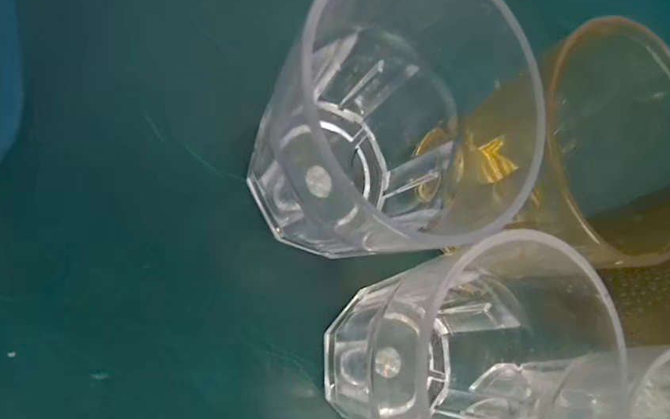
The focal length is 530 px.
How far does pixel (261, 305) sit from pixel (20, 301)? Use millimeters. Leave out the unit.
86
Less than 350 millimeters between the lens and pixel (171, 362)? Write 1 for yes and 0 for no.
1
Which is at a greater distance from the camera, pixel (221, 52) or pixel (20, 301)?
pixel (221, 52)
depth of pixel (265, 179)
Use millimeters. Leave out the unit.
207
